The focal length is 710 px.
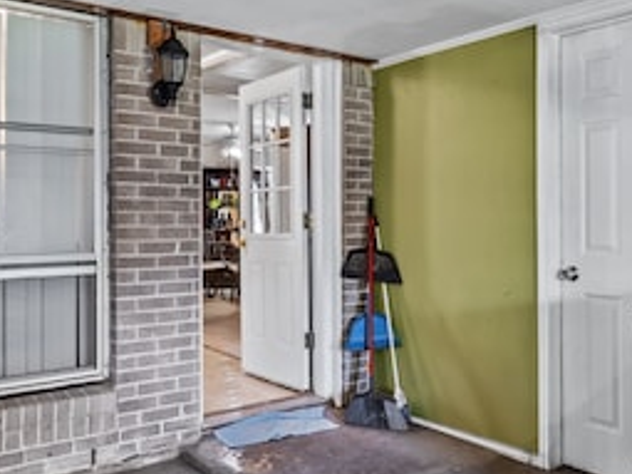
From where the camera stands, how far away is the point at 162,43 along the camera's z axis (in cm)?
365

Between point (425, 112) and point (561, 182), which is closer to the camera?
point (561, 182)

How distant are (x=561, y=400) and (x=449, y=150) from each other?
1.51 m

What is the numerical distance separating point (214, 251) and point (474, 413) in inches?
305

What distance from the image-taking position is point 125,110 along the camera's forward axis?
3635 mm

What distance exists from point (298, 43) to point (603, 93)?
1.77 m

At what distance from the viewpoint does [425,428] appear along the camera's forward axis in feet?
13.7

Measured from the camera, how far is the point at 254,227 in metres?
5.20

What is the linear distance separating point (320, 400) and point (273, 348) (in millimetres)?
628

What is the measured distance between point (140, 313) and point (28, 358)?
1.80ft

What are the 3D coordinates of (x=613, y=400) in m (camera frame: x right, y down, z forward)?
(1.41, 0.77, 3.25)

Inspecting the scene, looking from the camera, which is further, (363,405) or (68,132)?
(363,405)

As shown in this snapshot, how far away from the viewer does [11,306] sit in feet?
11.3

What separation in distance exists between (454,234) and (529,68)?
1.02 m

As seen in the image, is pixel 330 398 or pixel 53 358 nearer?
pixel 53 358

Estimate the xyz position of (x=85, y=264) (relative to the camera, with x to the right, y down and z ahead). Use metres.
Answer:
(-1.13, 0.13, 3.60)

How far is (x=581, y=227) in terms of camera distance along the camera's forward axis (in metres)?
3.37

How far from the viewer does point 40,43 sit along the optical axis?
11.4 feet

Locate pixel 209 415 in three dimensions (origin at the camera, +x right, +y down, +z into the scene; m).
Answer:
(-0.62, 1.07, 4.30)

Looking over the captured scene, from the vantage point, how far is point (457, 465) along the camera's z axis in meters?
3.53

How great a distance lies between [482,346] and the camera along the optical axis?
12.6 ft
